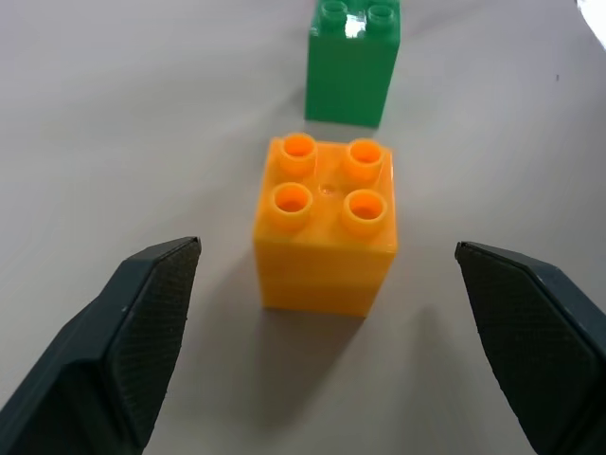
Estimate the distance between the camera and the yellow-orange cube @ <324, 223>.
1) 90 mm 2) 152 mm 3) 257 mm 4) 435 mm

1

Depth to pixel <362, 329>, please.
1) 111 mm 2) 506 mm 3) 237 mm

1

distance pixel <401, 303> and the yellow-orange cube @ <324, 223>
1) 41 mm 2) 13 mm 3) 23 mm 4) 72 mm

1

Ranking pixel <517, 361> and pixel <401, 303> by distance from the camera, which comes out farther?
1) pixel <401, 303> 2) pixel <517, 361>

1

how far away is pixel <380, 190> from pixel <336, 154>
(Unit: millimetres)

16 mm.

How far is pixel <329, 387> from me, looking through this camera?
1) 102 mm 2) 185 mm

1

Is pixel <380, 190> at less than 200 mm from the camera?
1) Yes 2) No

1

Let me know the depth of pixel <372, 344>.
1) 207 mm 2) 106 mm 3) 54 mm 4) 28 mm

2

